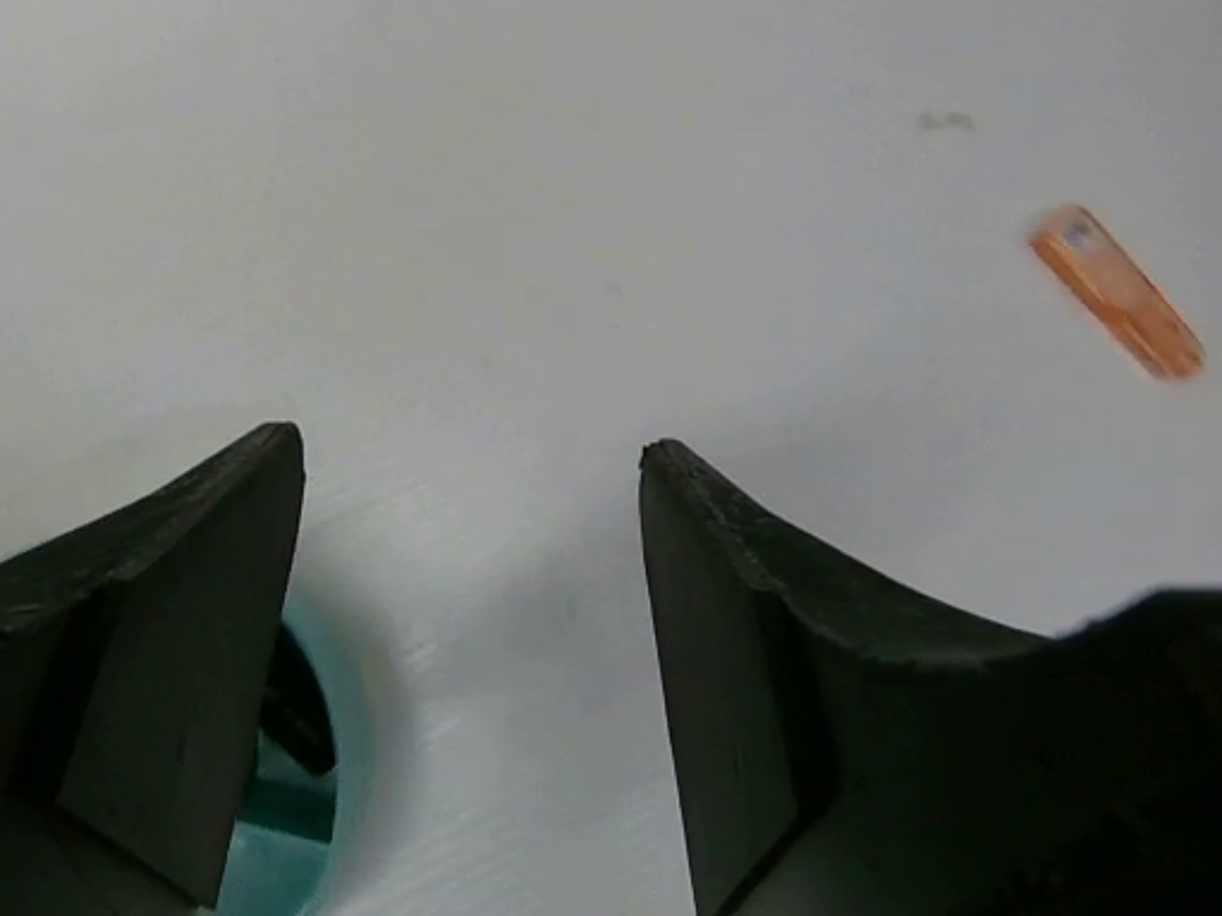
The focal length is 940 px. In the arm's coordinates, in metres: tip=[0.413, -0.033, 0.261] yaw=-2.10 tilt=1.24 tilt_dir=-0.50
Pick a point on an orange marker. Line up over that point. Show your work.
Orange marker: at (1070, 240)
Where the gripper would land: (530, 603)
Gap right in the picture ≈ 0.233 m
Gap up in the picture ≈ 0.151 m
Picture right, in the arm's axes = (cos(yaw), sin(yaw)) = (cos(-2.10), sin(-2.10)) = (-0.505, -0.863)
Picture up, in the arm's axes = (-sin(yaw), cos(yaw)) = (0.863, -0.505)
Move = gap right × picture right + gap up × picture up = 0.233 × (-0.505, -0.863) + 0.151 × (0.863, -0.505) = (0.013, -0.277) m
Target = tip + move = (0.413, -0.033) + (0.013, -0.277) = (0.426, -0.310) m
Length of the move = √(0.013² + (-0.277)²) = 0.277 m
Already lined up (within 0.02 m)? 0.277 ≥ 0.02, so no
